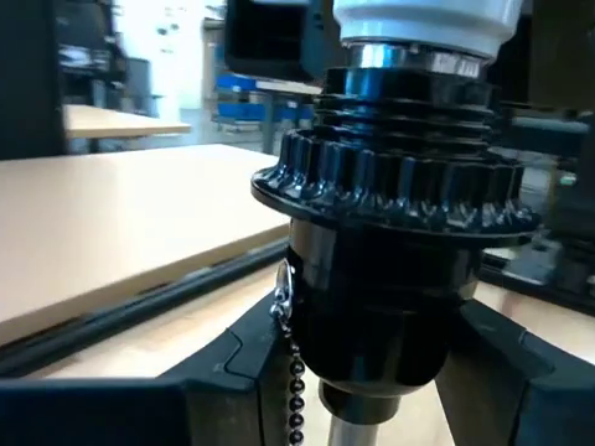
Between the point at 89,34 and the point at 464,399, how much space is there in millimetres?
3021

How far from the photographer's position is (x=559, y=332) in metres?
0.466

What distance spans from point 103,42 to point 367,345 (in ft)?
9.938

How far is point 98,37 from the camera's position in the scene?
256.6 centimetres

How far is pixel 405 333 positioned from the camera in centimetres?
7.6

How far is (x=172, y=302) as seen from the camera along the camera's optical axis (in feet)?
1.566

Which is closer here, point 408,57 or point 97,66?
point 408,57

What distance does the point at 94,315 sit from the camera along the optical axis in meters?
0.459

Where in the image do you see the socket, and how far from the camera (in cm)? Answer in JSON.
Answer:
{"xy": [393, 268], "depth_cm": 7.0}

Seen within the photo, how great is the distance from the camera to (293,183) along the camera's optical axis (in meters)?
0.077

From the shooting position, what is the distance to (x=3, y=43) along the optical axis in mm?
989

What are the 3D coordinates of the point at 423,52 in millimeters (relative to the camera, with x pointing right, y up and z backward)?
(23, 31, -71)

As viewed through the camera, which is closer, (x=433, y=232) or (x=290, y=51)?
(x=433, y=232)

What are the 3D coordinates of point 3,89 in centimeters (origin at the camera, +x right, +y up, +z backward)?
(-70.6, 32.0, -101.2)

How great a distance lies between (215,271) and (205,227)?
190 millimetres

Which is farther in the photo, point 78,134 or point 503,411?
point 78,134

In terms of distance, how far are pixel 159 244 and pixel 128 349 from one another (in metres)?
0.270

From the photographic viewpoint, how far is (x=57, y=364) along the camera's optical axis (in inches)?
14.61
